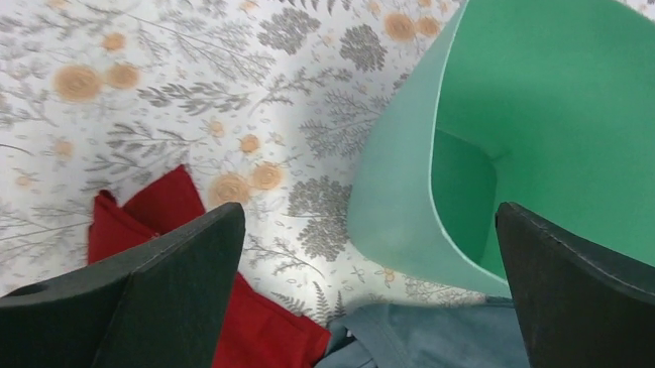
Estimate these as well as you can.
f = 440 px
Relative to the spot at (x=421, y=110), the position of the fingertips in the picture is lower.
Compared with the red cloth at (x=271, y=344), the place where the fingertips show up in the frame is higher.
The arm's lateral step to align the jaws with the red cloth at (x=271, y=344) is 3.8 inches left.
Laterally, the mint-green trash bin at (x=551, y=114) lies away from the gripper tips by 6.2 inches right.
